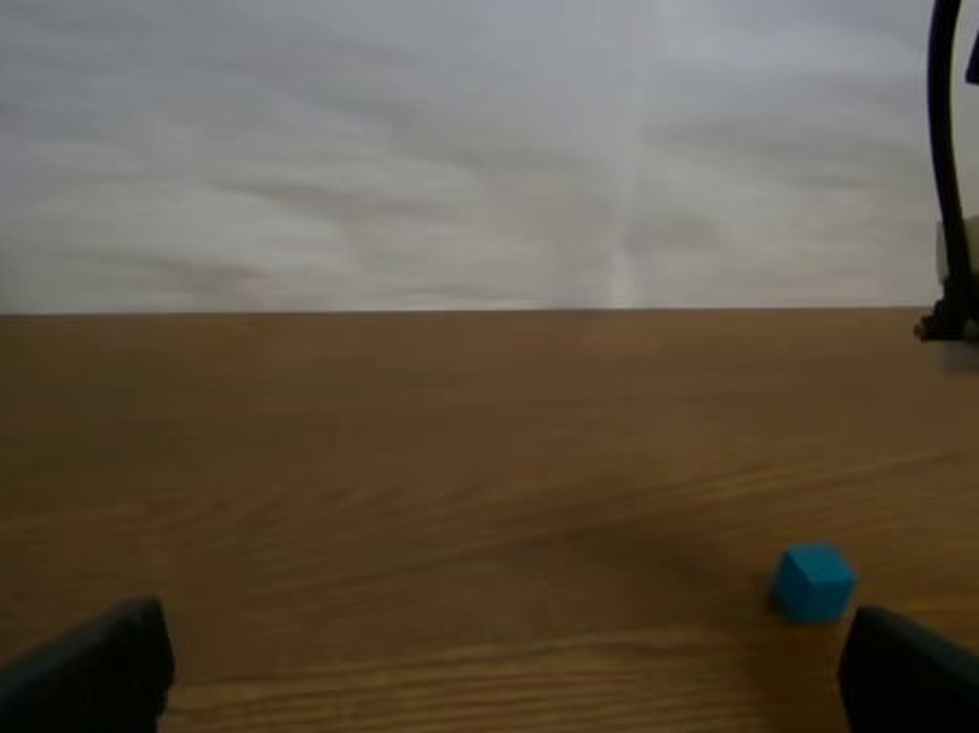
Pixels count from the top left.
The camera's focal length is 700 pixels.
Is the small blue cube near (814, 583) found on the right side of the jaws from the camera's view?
Yes.
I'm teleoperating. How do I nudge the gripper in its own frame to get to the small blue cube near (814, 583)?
Right 140 mm; down 158 mm; forward 196 mm.
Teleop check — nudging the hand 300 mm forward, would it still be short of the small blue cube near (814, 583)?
No.
